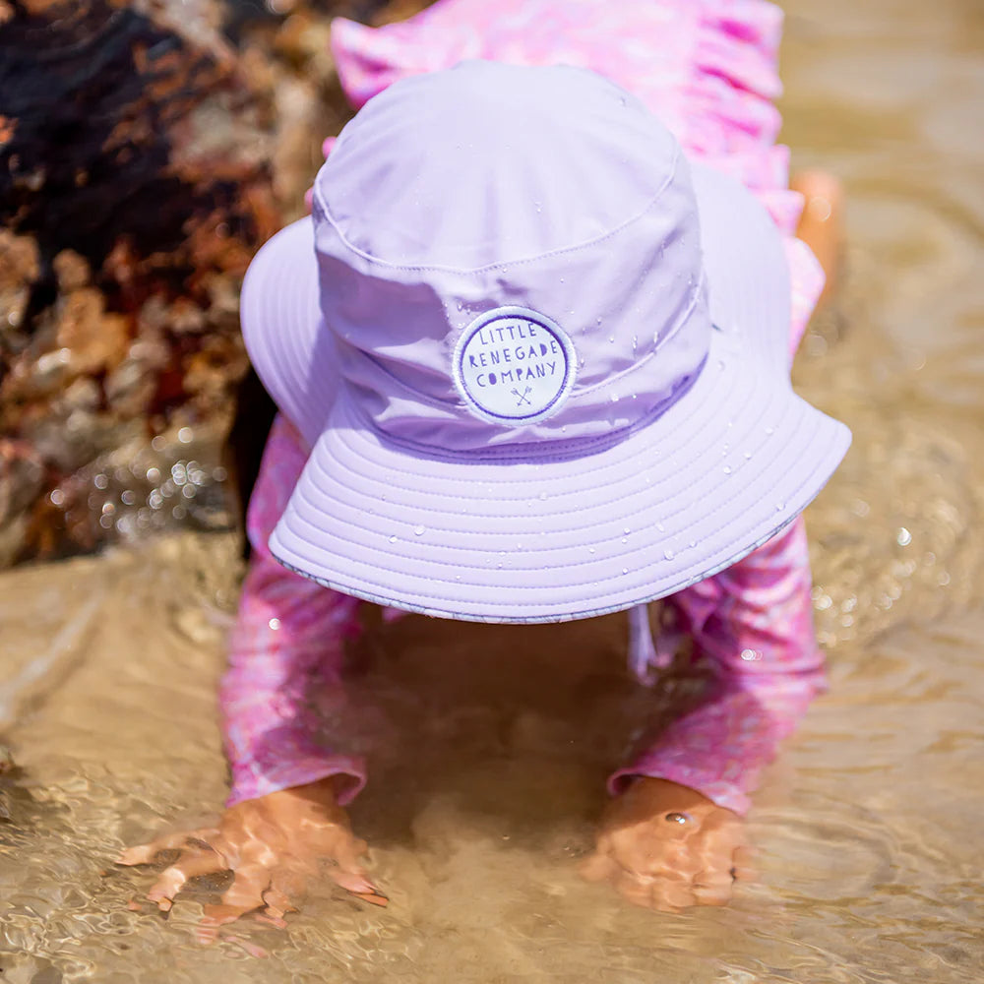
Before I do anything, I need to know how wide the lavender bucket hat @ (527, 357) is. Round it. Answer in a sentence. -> The lavender bucket hat @ (527, 357) is approximately 25 centimetres in width.
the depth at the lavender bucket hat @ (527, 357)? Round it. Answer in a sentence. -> The photo places the lavender bucket hat @ (527, 357) at a depth of 82 centimetres.
